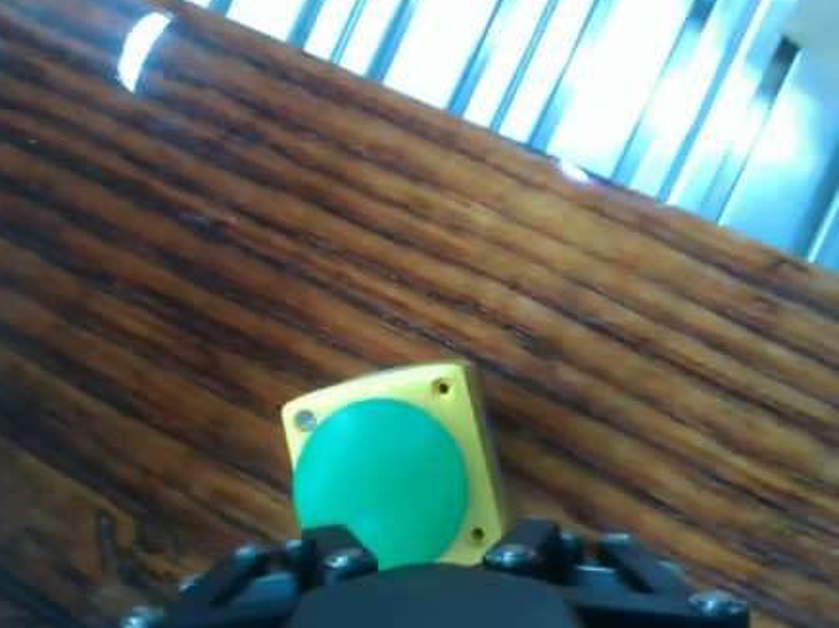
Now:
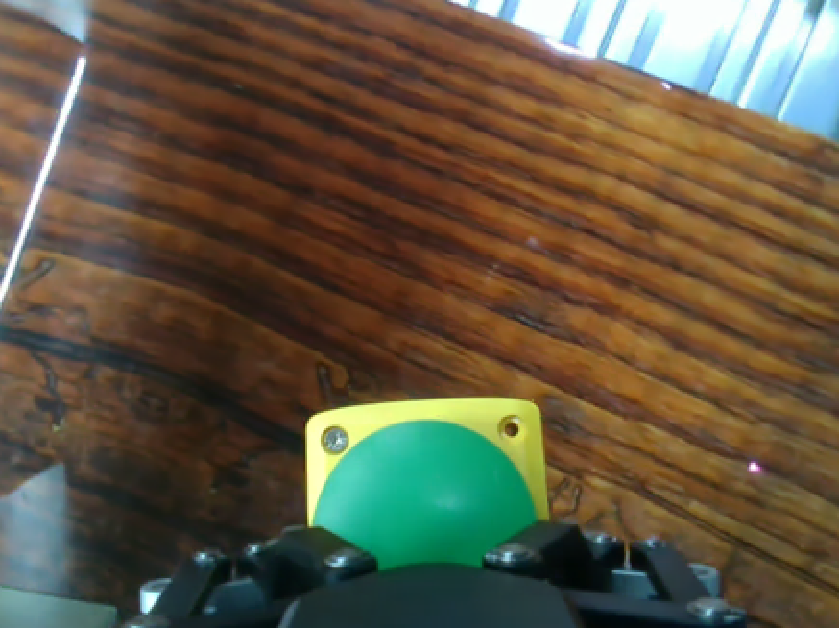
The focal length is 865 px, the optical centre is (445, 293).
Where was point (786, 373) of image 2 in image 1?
[728, 565]
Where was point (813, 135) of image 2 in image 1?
[765, 247]
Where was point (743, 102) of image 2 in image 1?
[674, 200]
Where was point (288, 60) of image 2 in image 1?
[100, 113]
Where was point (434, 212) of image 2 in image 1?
[269, 316]
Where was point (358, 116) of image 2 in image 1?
[180, 187]
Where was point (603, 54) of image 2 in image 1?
[497, 128]
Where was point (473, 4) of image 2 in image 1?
[336, 58]
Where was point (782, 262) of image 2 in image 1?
[723, 412]
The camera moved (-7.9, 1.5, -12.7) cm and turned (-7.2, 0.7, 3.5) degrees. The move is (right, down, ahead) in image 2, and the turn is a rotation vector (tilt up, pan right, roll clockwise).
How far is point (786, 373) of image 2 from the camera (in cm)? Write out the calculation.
Same point in image 1: (728, 565)
Lens distortion: small
Without the rotation = (728, 565) rotated by (7.2, -0.7, -3.5) degrees = (721, 432)
Parallax in x = 721 - 786 = -65 px
Pixels from centre = 721 - 445 = 276 px
Depth = (focal length * move right - pixels from centre * move ahead) / parallax = (865 * (-7.9) - 276 * (-12.7)) / (-65) = (-6833.5 - (-3505.2)) / (-65) = -3328.3 / (-65) = 51.2 cm
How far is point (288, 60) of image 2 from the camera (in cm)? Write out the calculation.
Same point in image 1: (100, 113)
Lens distortion: small
Without the rotation = (100, 113) rotated by (7.2, -0.7, -3.5) degrees = (62, 18)
Parallax in x = 62 - 288 = -226 px
Pixels from centre = 62 - 445 = -383 px
Depth = (focal length * move right - pixels from centre * move ahead) / parallax = (865 * (-7.9) - (-383) * (-12.7)) / (-226) = (-6833.5 - 4864.1) / (-226) = -11697.6 / (-226) = 51.8 cm
